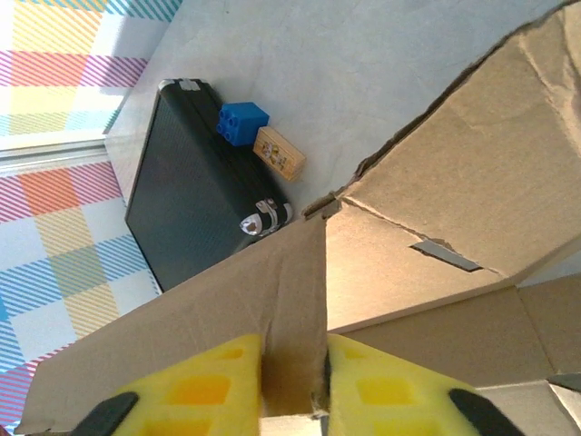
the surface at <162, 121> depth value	40.4 centimeters
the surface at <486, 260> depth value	15.6 centimeters
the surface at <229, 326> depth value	11.2 centimeters
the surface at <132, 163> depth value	67.5 centimeters
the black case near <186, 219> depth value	42.7 centimeters
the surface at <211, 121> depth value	38.4 centimeters
